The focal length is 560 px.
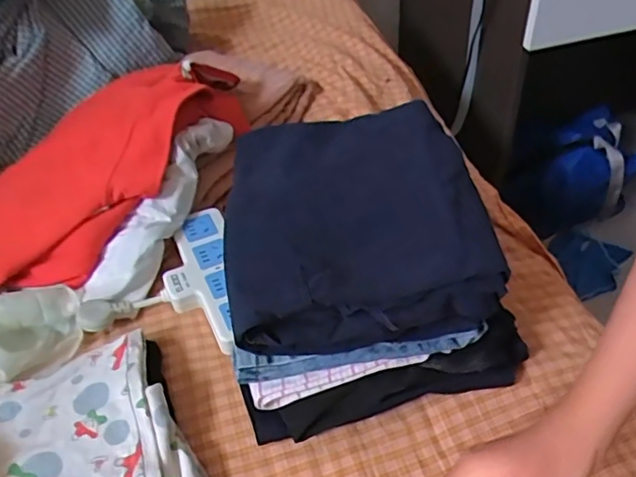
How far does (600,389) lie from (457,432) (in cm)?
15.8

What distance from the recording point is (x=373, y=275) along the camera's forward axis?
1.322 feet

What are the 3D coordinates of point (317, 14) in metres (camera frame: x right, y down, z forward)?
(-0.001, -0.391, 0.978)

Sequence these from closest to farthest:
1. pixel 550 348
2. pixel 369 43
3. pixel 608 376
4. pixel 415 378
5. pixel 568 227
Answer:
pixel 608 376
pixel 415 378
pixel 550 348
pixel 369 43
pixel 568 227

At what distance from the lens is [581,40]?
3.139 ft

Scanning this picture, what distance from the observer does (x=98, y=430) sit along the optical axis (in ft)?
1.534

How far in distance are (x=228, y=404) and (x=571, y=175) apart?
1065 millimetres

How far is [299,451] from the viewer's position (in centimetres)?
46.9

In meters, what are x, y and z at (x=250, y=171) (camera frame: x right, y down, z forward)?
(-0.060, -0.060, 0.509)

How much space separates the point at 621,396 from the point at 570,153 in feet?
3.393

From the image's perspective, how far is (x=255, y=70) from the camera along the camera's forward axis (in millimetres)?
796

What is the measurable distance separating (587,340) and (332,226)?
0.299 meters

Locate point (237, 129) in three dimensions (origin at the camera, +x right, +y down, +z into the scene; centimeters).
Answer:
(-9.8, -13.4, 69.5)

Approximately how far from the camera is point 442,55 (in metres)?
1.659

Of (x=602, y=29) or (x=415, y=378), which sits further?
(x=602, y=29)

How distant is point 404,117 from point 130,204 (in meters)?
0.296

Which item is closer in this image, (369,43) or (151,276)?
(151,276)

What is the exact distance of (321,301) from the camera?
38.3cm

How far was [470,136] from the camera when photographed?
113.0 cm

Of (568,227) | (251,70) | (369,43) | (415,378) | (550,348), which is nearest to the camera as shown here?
(415,378)

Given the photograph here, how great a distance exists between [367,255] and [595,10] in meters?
0.784

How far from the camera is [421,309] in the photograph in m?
0.401

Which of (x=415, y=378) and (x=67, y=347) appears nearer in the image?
(x=415, y=378)
